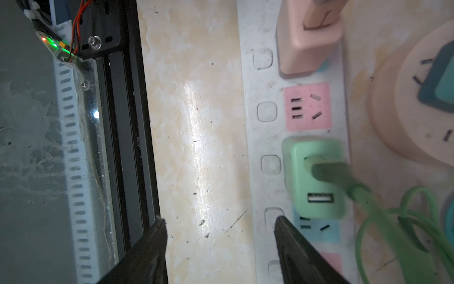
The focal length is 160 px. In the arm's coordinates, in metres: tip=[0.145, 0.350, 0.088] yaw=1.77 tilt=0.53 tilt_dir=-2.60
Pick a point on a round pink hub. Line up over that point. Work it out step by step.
Round pink hub: at (405, 123)
Where the gripper would land: (233, 186)
Error right in the picture ~ 0.130 m
Error up in the picture ~ 0.057 m
Picture right, in the arm's axes = (cos(yaw), sin(yaw)) = (cos(1.77), sin(1.77)) = (-0.198, 0.980)
Picture up, in the arm's axes = (-sin(yaw), cos(yaw)) = (-0.980, -0.198)
Move = error right * picture right + error up * picture up = 0.130 * (-0.198, 0.980) + 0.057 * (-0.980, -0.198) = (-0.082, 0.116) m
Goal = tip + move = (0.145, 0.350) + (-0.082, 0.116) = (0.063, 0.466) m
Length of the move = sqrt((-0.082)**2 + 0.116**2) = 0.142 m
Lined up to begin with (within 0.02 m)? 0.142 >= 0.02, so no
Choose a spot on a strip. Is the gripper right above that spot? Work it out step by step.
Strip: at (251, 137)
Where the gripper would land: (233, 186)
Error right in the picture ~ 0.019 m
Error up in the picture ~ 0.049 m
Picture right, in the arm's axes = (cos(yaw), sin(yaw)) = (cos(1.77), sin(1.77)) = (-0.198, 0.980)
Picture up, in the arm's axes = (-sin(yaw), cos(yaw)) = (-0.980, -0.198)
Move = error right * picture right + error up * picture up = 0.019 * (-0.198, 0.980) + 0.049 * (-0.980, -0.198) = (-0.052, 0.009) m
Goal = tip + move = (0.145, 0.350) + (-0.052, 0.009) = (0.093, 0.359) m
Length of the move = sqrt((-0.052)**2 + 0.009**2) = 0.053 m
Lined up (within 0.02 m)? 0.053 >= 0.02, so no
